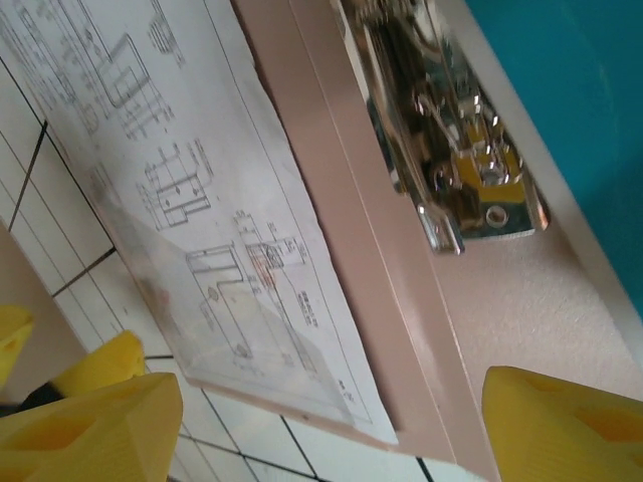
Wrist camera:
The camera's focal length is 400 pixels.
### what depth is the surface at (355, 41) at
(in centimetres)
11.1 centimetres.

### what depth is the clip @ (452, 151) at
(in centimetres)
10.7 centimetres.

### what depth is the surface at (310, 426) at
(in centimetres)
23.1 centimetres.

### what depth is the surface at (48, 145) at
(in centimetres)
29.7 centimetres.

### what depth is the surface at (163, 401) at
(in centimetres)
8.5 centimetres.

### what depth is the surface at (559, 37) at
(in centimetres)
8.4 centimetres.

